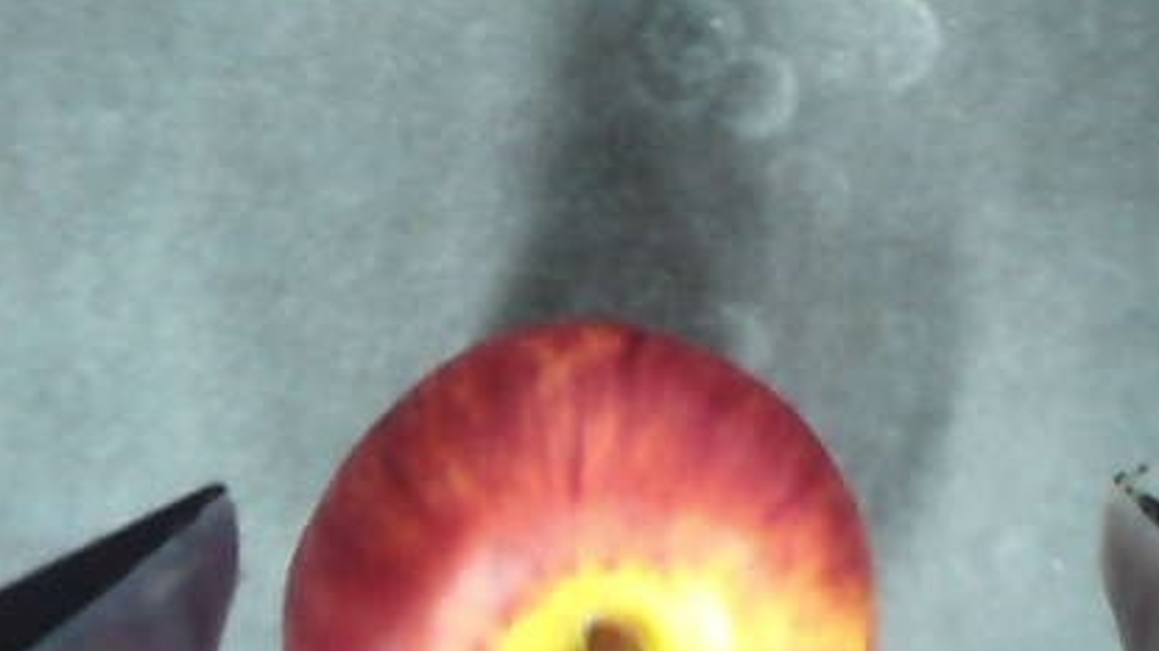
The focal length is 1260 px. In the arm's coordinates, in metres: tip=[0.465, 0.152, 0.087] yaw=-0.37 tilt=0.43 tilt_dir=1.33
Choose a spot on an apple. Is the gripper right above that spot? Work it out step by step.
Apple: at (582, 624)
Where the gripper would land: (688, 510)
Offset right in the image ≈ -0.012 m
Offset up in the image ≈ -0.013 m
Image right, in the arm's axes = (cos(yaw), sin(yaw)) = (cos(-0.37), sin(-0.37)) = (0.932, -0.362)
Image up, in the arm's axes = (-sin(yaw), cos(yaw)) = (0.362, 0.932)
Move = offset right × image right + offset up × image up = -0.012 × (0.932, -0.362) + (-0.013) × (0.362, 0.932) = (-0.016, -0.008) m
New position = tip + move = (0.465, 0.152) + (-0.016, -0.008) = (0.449, 0.144) m
Length of the move = √((-0.016)² + (-0.008)²) = 0.018 m
Lined up (within 0.02 m)? 0.018 < 0.02, so yes
